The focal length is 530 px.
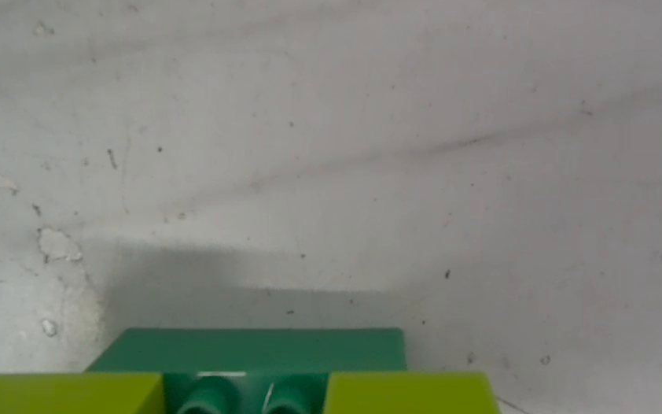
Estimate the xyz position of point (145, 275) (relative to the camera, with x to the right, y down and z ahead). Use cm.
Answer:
(-3.9, 1.4, 12.4)

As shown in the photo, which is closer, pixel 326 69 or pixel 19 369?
pixel 326 69

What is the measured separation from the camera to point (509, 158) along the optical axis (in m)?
0.110

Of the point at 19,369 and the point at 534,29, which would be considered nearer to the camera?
the point at 534,29

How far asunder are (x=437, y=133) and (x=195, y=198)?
53 mm

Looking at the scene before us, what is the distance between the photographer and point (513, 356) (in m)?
0.119

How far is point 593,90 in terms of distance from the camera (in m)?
0.106

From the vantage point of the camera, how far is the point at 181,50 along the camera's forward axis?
114 millimetres

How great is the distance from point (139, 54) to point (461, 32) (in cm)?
6.5

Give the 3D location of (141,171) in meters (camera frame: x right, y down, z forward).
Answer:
(-0.038, -0.007, 0.120)

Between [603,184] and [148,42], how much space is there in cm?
9.9

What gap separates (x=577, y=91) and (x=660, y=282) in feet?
0.151

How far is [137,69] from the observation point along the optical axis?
0.380 feet

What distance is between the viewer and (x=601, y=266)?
112 millimetres

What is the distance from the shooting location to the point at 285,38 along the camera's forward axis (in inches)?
4.38

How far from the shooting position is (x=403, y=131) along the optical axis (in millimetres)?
112
